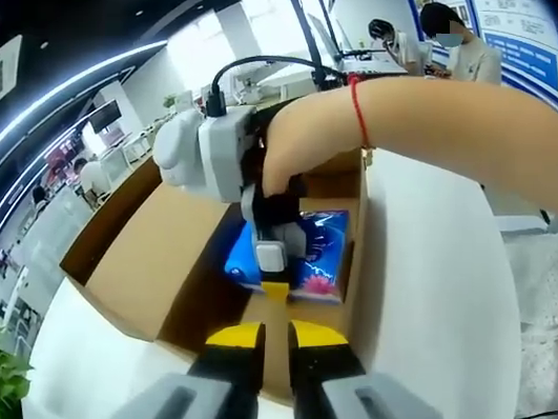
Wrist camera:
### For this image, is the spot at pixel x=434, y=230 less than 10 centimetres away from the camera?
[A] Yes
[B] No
[B] No

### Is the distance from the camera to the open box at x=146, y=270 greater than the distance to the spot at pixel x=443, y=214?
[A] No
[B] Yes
[A] No

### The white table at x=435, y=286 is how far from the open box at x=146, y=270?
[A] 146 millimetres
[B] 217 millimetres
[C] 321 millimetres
[C] 321 millimetres

